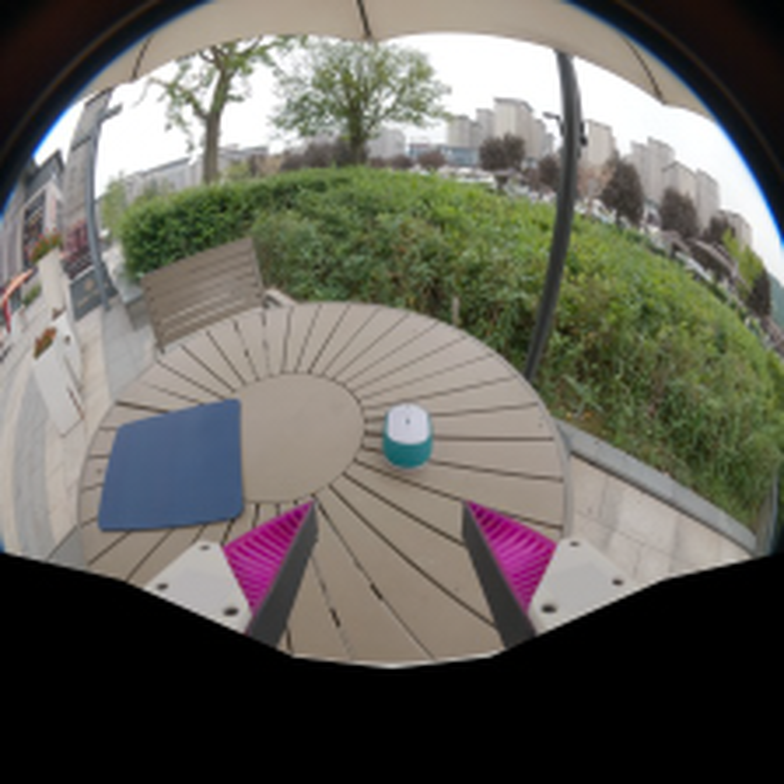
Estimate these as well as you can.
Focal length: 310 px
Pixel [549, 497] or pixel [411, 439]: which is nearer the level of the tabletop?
Pixel [549, 497].

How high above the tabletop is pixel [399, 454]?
About 2.5 cm.

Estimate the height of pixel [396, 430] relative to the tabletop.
About 3.4 cm.

